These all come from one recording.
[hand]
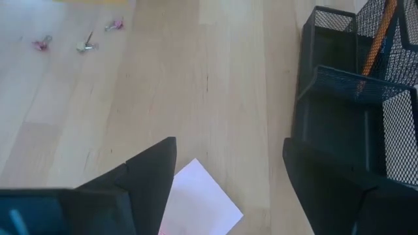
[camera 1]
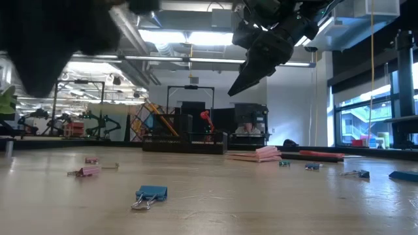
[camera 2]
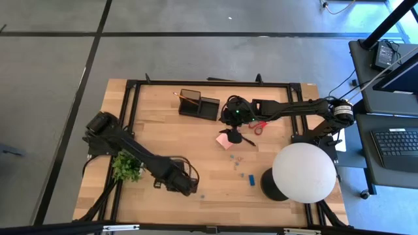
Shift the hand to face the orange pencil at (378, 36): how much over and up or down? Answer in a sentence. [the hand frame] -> Shift it 171 millimetres right and 58 millimetres up.
